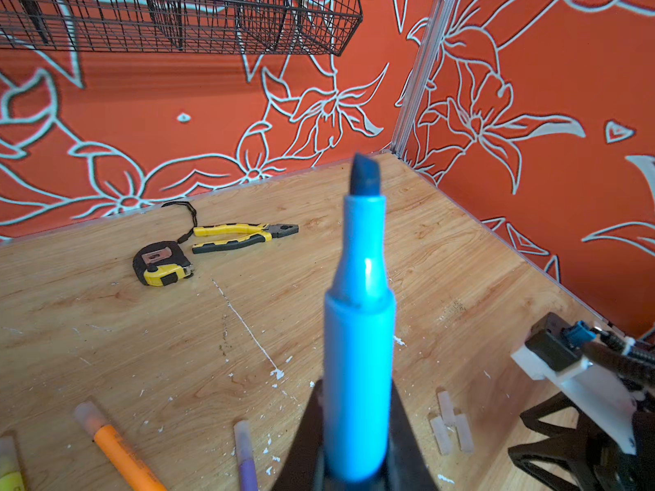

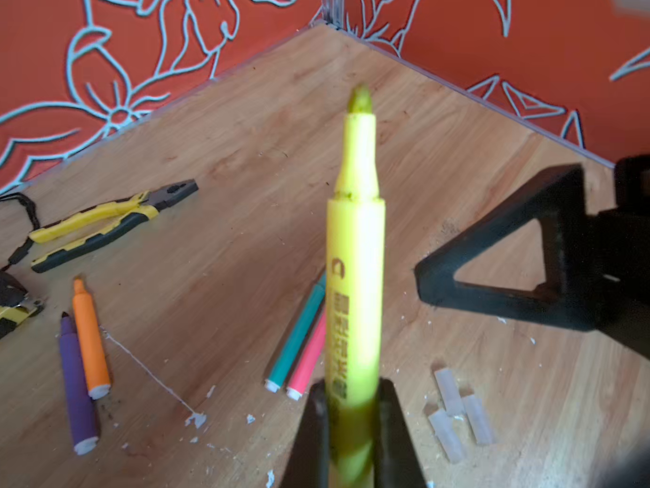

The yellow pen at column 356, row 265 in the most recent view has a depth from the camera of 7.6 centimeters.
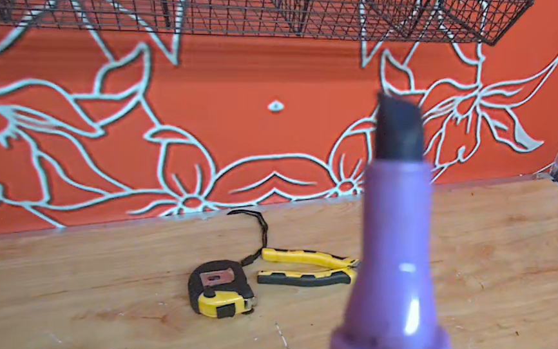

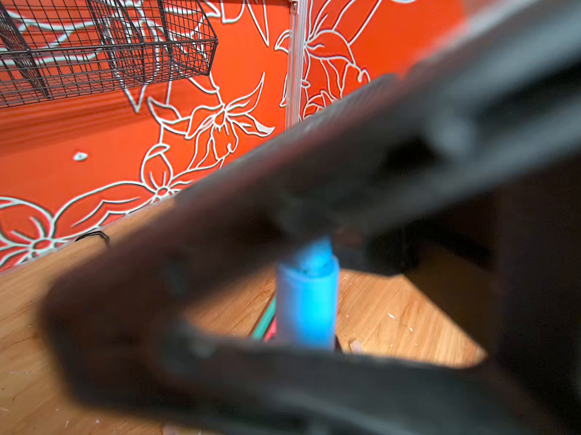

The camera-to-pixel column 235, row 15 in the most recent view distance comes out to 55.0 centimeters.
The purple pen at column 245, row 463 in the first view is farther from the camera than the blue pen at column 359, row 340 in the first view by 24.2 centimeters.
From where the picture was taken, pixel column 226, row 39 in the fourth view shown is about 56.0 centimeters away.
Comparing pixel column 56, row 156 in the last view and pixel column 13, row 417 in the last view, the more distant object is pixel column 56, row 156 in the last view.
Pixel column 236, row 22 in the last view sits 55.9 centimeters from the camera.
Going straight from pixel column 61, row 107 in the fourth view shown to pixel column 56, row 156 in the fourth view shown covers 8.1 centimeters.
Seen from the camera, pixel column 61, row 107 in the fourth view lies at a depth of 41.7 centimeters.
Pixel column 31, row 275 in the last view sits 43.4 centimeters from the camera.
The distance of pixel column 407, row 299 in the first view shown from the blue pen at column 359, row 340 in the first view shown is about 43.4 centimeters.
